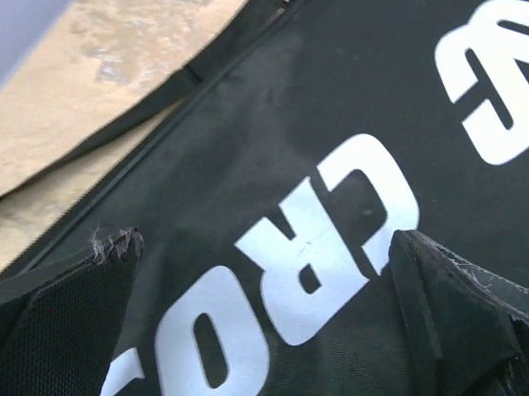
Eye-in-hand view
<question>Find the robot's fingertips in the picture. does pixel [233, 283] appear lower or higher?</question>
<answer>lower</answer>
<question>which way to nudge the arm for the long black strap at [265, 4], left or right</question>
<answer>left</answer>
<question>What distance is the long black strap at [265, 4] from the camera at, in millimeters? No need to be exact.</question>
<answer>248</answer>
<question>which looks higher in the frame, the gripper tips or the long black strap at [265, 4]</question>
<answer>the long black strap at [265, 4]</answer>
